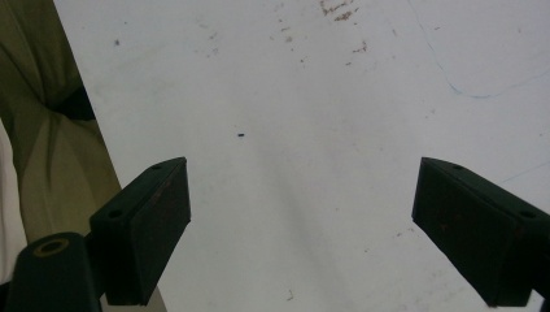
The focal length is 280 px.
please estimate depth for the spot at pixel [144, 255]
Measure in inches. About 3 in
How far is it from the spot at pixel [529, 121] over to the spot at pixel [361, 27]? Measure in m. About 0.17 m
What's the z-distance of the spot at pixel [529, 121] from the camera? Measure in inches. About 10 in
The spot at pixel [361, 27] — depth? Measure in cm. About 25 cm
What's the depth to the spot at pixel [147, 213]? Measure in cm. About 7 cm
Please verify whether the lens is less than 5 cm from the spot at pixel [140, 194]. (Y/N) N
